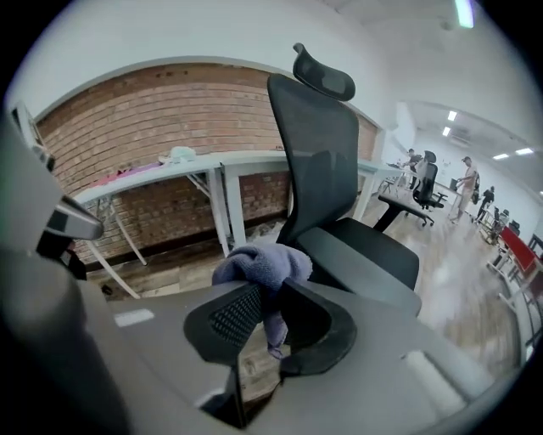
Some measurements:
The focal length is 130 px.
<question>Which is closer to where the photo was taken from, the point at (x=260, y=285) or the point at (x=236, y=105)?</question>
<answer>Should be the point at (x=260, y=285).</answer>
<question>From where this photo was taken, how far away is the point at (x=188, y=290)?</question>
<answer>About 27.4 in from the camera.</answer>
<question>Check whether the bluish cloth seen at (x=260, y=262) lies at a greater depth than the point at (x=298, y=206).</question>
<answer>No.</answer>
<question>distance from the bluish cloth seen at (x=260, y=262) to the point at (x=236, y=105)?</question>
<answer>About 43.7 in, straight-line.</answer>
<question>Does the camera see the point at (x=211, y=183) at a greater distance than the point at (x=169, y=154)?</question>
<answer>No.</answer>
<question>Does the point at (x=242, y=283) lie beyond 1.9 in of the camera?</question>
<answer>Yes.</answer>
